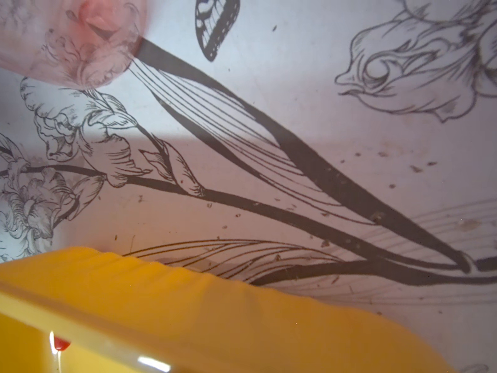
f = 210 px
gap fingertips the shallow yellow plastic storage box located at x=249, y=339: 0.03 meters.
